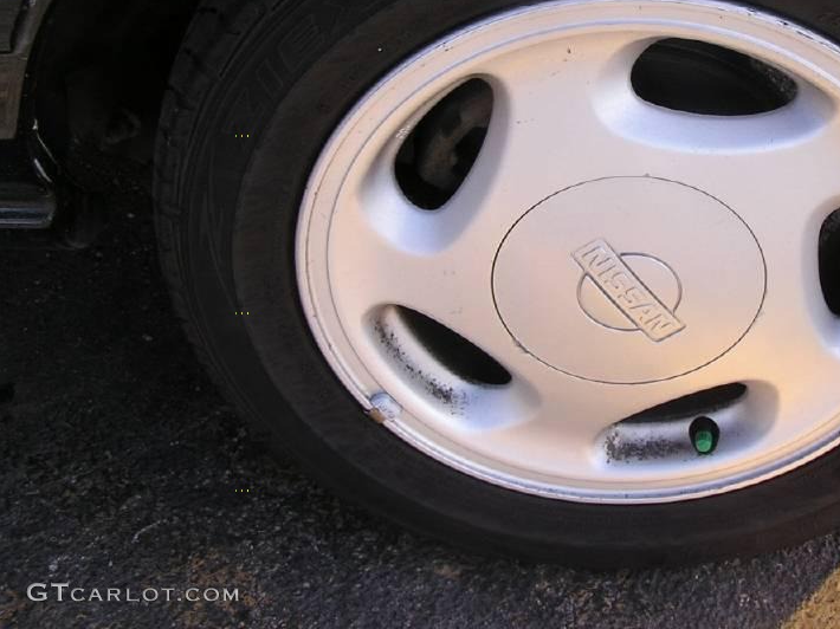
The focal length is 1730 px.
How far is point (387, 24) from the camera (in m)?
0.983
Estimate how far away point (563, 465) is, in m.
1.138
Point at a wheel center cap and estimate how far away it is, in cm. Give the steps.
Pixel: (627, 279)
Opposite edges: (492, 284), (763, 274)
Size in the image = sqrt((763 - 492)^2 + (284 - 274)^2) = 271 px
Actual size ≈ 16.7 cm
Distance from the camera = focal length * actual size / size in the image = 1730 * 16.7 / 271 = 106.6 cm
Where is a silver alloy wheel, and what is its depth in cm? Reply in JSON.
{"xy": [631, 254], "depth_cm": 105.9}
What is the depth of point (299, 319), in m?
1.080
